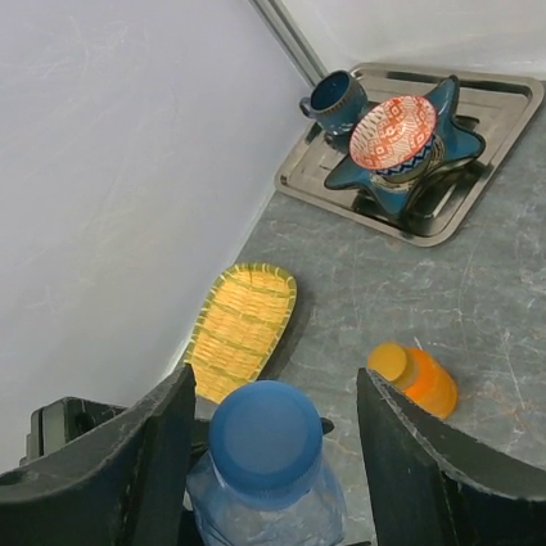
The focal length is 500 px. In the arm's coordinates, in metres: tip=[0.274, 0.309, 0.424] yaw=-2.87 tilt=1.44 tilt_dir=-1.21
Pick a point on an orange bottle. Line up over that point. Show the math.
Orange bottle: at (415, 373)
Where the gripper would land: (276, 379)
Error right in the picture ~ -0.055 m (as if seen from straight overhead; perspective puts the point's pixel right of the landing spot)
Error up in the picture ~ 0.132 m
Picture right, in the arm's axes = (cos(yaw), sin(yaw)) = (cos(-2.87), sin(-2.87)) = (-0.963, -0.268)
Picture up, in the arm's axes = (-sin(yaw), cos(yaw)) = (0.268, -0.963)
Move = error right * picture right + error up * picture up = -0.055 * (-0.963, -0.268) + 0.132 * (0.268, -0.963) = (0.088, -0.112) m
Goal = tip + move = (0.274, 0.309) + (0.088, -0.112) = (0.362, 0.197) m
Length of the move = sqrt(0.088**2 + (-0.112)**2) = 0.142 m
Lined up before moving (within 0.02 m)? 0.142 >= 0.02, so no
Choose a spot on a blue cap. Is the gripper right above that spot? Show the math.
Blue cap: at (266, 427)
Where the gripper would land: (276, 379)
Error right in the picture ~ -0.005 m
Error up in the picture ~ -0.013 m
Picture right, in the arm's axes = (cos(yaw), sin(yaw)) = (cos(-2.87), sin(-2.87)) = (-0.963, -0.268)
Picture up, in the arm's axes = (-sin(yaw), cos(yaw)) = (0.268, -0.963)
Move = error right * picture right + error up * picture up = -0.005 * (-0.963, -0.268) + (-0.013) * (0.268, -0.963) = (0.001, 0.014) m
Goal = tip + move = (0.274, 0.309) + (0.001, 0.014) = (0.275, 0.323) m
Length of the move = sqrt(0.001**2 + 0.014**2) = 0.014 m
Lined up (within 0.02 m)? 0.014 < 0.02, so yes
